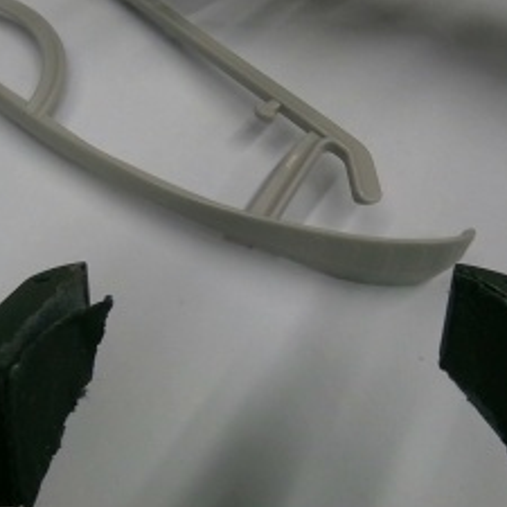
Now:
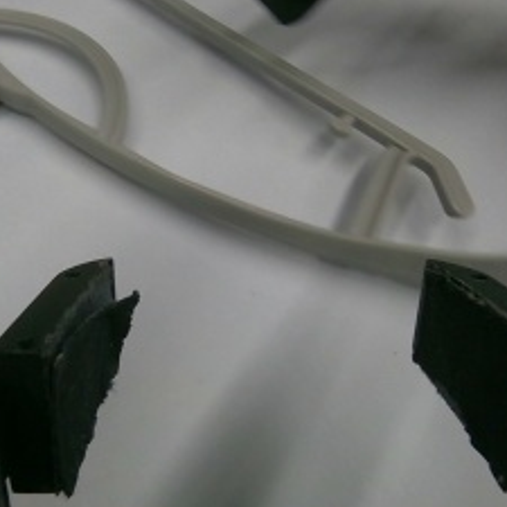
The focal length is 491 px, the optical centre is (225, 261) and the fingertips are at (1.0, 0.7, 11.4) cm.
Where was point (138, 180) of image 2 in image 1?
[72, 159]
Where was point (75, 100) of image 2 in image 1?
[15, 74]
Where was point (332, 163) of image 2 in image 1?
[256, 148]
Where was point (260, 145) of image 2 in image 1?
[191, 125]
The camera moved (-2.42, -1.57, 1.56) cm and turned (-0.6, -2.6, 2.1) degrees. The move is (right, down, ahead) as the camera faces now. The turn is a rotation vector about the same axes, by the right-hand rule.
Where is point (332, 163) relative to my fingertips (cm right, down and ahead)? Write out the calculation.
In image 1: (256, 148)
Lens distortion: small
With the camera's turn undone = (256, 148) rotated by (0.6, 2.6, -2.1) degrees = (274, 141)
Disparity in x = 274 - 332 = -58 px
Pixels from centre = 274 - 225 = 49 px
Depth = (focal length * move right - pixels from centre * move ahead) / disparity = (491 * (-2.42) - 49 * 1.56) / (-58) = (-1188.22 - 76.44) / (-58) = -1264.66 / (-58) = 21.8 cm
Right of the camera = (x - centre x) * depth / focal length = (332 - 225) * 21.8 / 491 = 4.8 cm
Down from the camera = (y - centre y) * depth / focal length = (163 - 261) * 21.8 / 491 = -4.4 cm
From the fingertips = (right, down, depth) - fingertips = (4.8, -4.4, 21.8) - (1.0, 0.7, 11.4) = (3.8, -5.1, 10.4) cm
Is that point where the fingertips would close? no
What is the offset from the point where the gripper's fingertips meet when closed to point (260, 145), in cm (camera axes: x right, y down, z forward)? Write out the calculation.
In image 1: (191, 125)
Lens distortion: small
With the camera's turn undone = (191, 125) rotated by (0.6, 2.6, -2.1) degrees = (208, 121)
Disparity in x = 208 - 260 = -52 px
Pixels from centre = 208 - 225 = -17 px
Depth = (focal length * move right - pixels from centre * move ahead) / disparity = (491 * (-2.42) - (-17) * 1.56) / (-52) = (-1188.22 - (-26.52)) / (-52) = -1161.7 / (-52) = 22.3 cm
Right of the camera = (x - centre x) * depth / focal length = (260 - 225) * 22.3 / 491 = 1.6 cm
Down from the camera = (y - centre y) * depth / focal length = (145 - 261) * 22.3 / 491 = -5.3 cm
From the fingertips = (right, down, depth) - fingertips = (1.6, -5.3, 22.3) - (1.0, 0.7, 11.4) = (0.6, -6.0, 10.9) cm
Is that point where the fingertips would close? no
